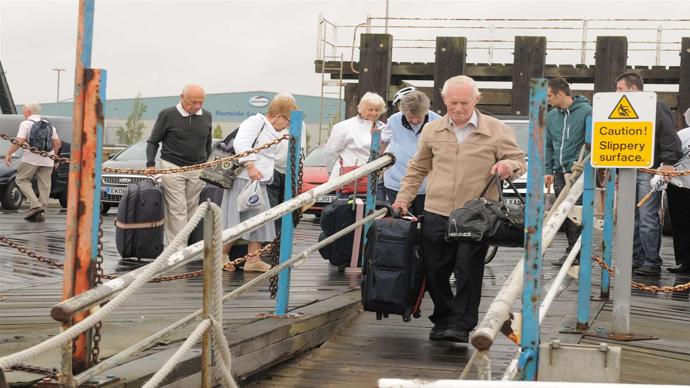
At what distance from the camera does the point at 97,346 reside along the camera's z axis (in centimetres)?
322

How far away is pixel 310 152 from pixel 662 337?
413 inches

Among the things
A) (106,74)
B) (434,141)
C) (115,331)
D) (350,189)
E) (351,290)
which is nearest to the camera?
(106,74)

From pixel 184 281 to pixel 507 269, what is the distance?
3.35 m

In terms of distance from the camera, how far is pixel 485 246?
15.9 ft

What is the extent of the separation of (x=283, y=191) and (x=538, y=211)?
4.81m

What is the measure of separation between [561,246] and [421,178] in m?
5.74

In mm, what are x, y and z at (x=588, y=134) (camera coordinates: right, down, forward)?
(1559, -382, 5082)

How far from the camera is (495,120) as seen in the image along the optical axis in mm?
4980

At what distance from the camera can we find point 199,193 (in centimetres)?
832

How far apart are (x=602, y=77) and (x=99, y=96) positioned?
15.0m

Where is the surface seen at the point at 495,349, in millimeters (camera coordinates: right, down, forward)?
(902, 935, 4766)

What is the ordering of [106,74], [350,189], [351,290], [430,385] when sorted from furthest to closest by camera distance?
[350,189], [351,290], [106,74], [430,385]

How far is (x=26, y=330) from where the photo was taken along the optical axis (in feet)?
13.7

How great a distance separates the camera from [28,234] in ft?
33.3

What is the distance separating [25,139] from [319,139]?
29.6 feet

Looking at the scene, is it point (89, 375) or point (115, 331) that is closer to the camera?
point (89, 375)

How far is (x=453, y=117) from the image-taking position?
488 cm

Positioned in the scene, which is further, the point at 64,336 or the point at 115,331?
the point at 115,331

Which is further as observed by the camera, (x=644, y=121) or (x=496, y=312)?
(x=644, y=121)

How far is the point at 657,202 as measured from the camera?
7.47 m

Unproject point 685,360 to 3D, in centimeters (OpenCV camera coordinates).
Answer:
(182, 89, 422)

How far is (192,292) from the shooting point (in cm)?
597
